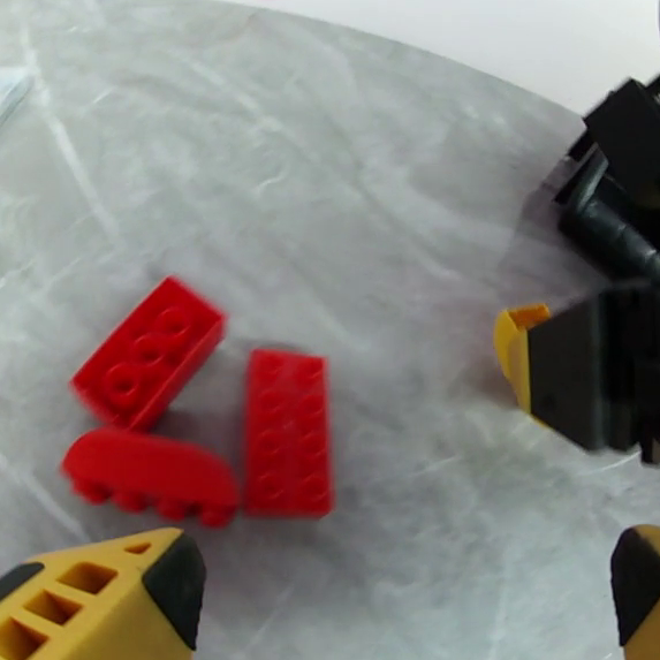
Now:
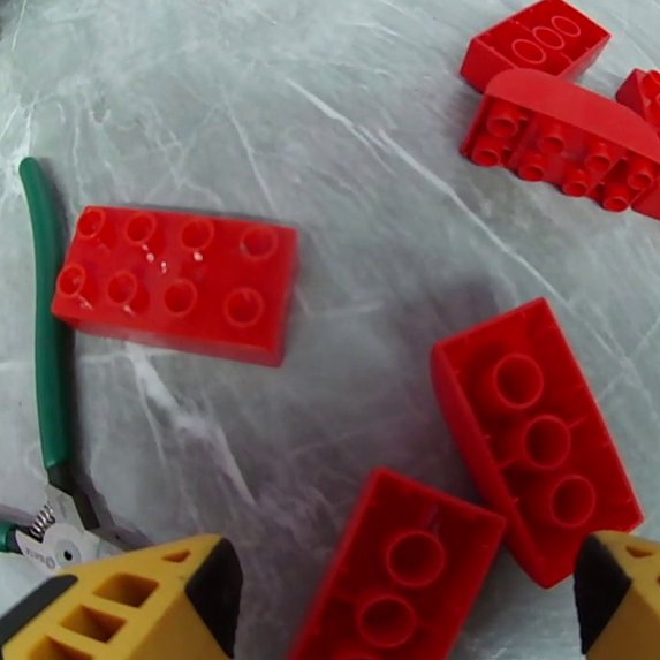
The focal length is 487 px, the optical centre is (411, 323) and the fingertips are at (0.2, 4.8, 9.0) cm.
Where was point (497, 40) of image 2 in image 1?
[92, 376]
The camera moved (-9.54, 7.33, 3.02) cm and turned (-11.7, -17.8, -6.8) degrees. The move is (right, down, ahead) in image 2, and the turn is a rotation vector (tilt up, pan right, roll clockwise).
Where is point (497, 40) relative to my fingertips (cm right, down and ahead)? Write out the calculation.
Same point in image 1: (92, 376)
Lens distortion: too large to triangulate
Depth by eye ≈ 14.7 cm
Right of the camera ≈ 3.0 cm
Down from the camera ≈ -10.0 cm
From the fingertips = (right, down, depth) − fingertips = (3.0, -10.0, 14.7) − (0.2, 4.8, 9.0) = (2.8, -14.8, 5.7) cm
Between the fingers? no
